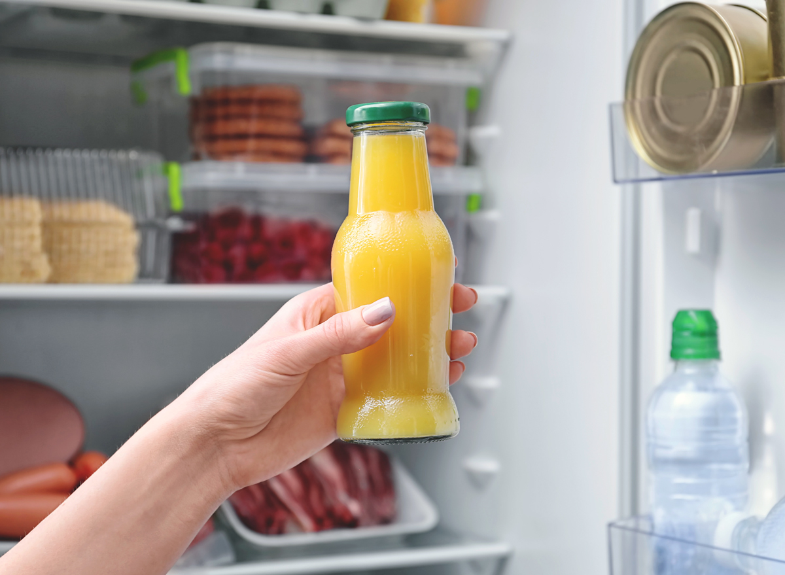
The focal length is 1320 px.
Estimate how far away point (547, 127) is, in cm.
98.4
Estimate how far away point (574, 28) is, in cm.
94.8
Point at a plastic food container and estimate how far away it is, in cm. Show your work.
Pixel: (292, 99)
Endpoints: (137, 99), (471, 99)
Apparent span = 471 − 137 = 334 px
True span ≈ 25.7 cm
Distance = focal length × true span ÷ apparent span = 1320 × 25.7 ÷ 334 = 101.6 cm
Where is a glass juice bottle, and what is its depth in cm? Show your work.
Pixel: (400, 274)
Endpoints: (388, 102), (403, 441)
Apparent span = √((403 − 388)² + (441 − 102)²) = 339 px
True span ≈ 17.4 cm
Distance = focal length × true span ÷ apparent span = 1320 × 17.4 ÷ 339 = 67.8 cm
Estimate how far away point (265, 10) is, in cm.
99.7
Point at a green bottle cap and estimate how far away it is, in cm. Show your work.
Pixel: (388, 112)
Endpoints: (346, 114), (430, 112)
Apparent span = √((430 − 346)² + (114 − 112)²) = 84 px
True span ≈ 4.2 cm
Distance = focal length × true span ÷ apparent span = 1320 × 4.2 ÷ 84 = 66.0 cm
